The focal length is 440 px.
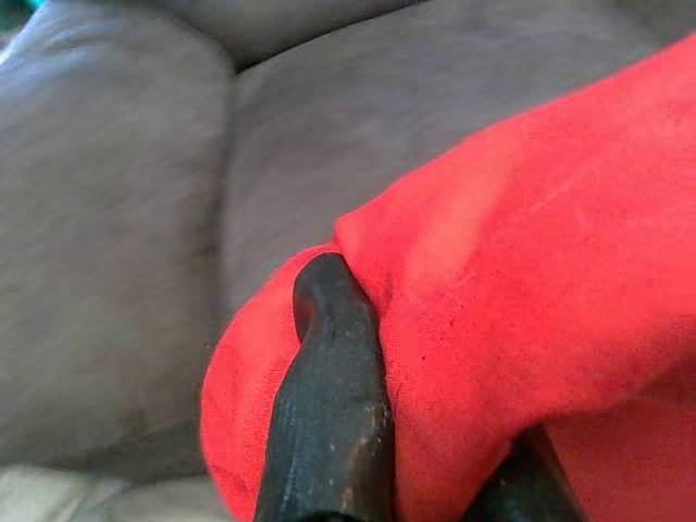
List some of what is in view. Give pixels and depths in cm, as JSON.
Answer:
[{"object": "red cloth", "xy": [522, 250], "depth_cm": 5.6}]

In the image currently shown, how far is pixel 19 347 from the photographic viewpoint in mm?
257

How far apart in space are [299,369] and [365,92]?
1.494 feet

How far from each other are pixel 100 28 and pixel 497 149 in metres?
0.574

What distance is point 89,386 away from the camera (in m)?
0.268

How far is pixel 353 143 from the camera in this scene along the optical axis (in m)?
0.426

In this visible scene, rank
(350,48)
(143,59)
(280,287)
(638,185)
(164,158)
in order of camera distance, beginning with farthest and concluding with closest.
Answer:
(350,48) → (143,59) → (164,158) → (280,287) → (638,185)

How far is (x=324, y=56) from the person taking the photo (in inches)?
21.94

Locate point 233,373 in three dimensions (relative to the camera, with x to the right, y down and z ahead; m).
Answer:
(-0.029, 0.028, 0.108)

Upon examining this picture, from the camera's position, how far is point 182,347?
0.311 meters

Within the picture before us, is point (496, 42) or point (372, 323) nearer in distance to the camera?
point (372, 323)

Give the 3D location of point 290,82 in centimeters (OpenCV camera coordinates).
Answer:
(-7.3, -21.8, 53.9)

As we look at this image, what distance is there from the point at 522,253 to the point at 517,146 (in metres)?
0.019

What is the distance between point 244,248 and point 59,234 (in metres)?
0.141

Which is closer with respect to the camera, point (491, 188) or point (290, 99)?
point (491, 188)

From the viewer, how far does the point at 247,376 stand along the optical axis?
0.100m

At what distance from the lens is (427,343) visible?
0.190ft

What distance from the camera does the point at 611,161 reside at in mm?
56
